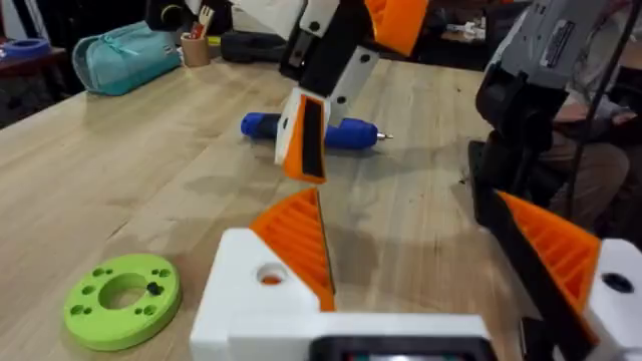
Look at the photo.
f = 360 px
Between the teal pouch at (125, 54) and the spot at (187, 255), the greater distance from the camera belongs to the teal pouch at (125, 54).
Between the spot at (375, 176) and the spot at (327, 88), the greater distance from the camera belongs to the spot at (375, 176).
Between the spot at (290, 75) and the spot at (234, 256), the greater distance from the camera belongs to the spot at (290, 75).
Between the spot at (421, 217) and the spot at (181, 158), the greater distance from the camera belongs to the spot at (181, 158).
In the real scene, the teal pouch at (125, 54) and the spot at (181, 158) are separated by 0.312 metres, point to point.
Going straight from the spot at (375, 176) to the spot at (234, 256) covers 0.403 metres.
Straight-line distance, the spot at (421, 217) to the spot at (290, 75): 0.238 metres.
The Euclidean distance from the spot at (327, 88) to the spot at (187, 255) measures 0.218 metres.
